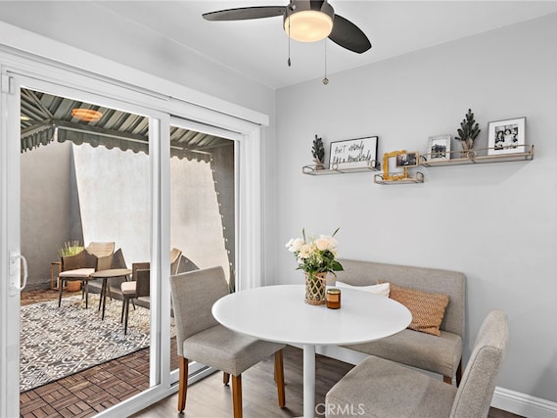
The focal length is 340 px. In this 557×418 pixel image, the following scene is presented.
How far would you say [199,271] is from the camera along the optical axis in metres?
2.49

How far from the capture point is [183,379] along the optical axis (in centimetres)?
221

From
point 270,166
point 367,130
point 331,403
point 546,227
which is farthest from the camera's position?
point 270,166

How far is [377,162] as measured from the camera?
2.82 metres

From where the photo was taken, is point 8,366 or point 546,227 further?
point 546,227

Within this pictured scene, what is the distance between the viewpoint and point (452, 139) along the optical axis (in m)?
2.46

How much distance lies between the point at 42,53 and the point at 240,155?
1752mm

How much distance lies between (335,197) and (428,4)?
5.21 feet

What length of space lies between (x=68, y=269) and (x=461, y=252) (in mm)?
2639

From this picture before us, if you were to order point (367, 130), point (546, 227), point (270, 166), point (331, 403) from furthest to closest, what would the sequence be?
point (270, 166)
point (367, 130)
point (546, 227)
point (331, 403)

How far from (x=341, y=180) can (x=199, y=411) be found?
6.88ft

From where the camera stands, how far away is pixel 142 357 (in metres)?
2.43

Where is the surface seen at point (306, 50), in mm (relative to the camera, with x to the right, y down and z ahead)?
(223, -1246, 2648)

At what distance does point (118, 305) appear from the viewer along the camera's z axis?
2.32 m

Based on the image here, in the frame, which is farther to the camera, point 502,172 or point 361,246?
point 361,246

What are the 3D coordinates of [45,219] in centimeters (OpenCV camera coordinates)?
(-133, 6, 194)

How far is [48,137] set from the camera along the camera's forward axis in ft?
6.47

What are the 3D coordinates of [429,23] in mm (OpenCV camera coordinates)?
(1016, -1253, 2263)

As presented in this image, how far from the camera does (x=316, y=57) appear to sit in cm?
276

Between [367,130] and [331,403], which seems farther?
[367,130]

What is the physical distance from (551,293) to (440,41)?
1.90 metres

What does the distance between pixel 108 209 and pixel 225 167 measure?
116 cm

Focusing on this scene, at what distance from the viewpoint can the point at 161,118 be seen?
2450 millimetres
